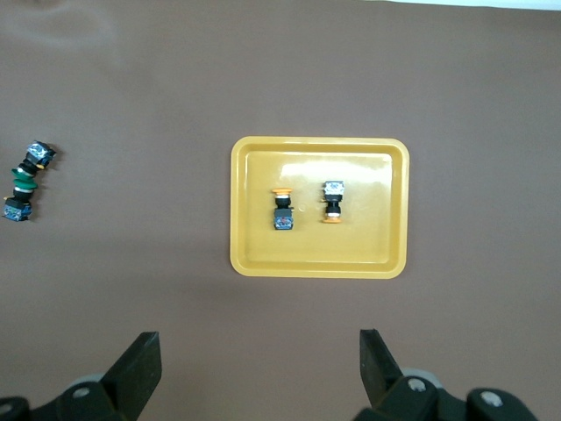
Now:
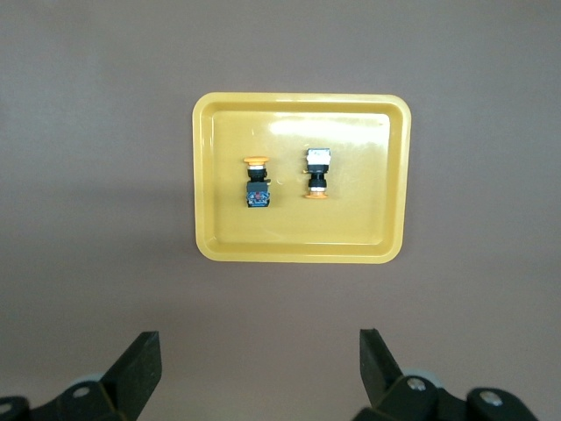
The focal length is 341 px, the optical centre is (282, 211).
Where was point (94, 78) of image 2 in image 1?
[152, 124]
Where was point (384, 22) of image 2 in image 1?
[385, 83]
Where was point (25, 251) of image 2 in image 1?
[82, 267]
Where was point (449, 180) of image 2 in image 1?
[443, 208]
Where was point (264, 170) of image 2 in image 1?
[288, 199]
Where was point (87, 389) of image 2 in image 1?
on the gripper
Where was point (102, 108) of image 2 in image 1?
[156, 148]
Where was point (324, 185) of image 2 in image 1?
[339, 211]
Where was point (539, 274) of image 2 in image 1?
[526, 290]
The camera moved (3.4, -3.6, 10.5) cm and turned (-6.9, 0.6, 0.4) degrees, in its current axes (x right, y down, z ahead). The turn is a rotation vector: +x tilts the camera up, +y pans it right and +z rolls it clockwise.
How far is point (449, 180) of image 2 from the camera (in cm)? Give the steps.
Match in image 1: (443, 208)
Lens distortion: small
With the camera's turn undone = (443, 208) rotated by (6.9, -0.6, -0.4) degrees = (440, 166)
Shift in y = 166 − 180 = -14 px
Pixels from centre = 166 − 211 = -45 px
Depth = (focal length × move down − pixels from centre × move ahead) ÷ shift = (341 × (-3.6) − (-45) × 10.5) ÷ (-14) = (-1227.6 − (-472.5)) ÷ (-14) = -755.1 ÷ (-14) = 53.9 cm
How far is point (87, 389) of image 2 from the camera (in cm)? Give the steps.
Match in image 1: it moves with the camera, so can't triangulate
Depth ≈ 10.4 cm
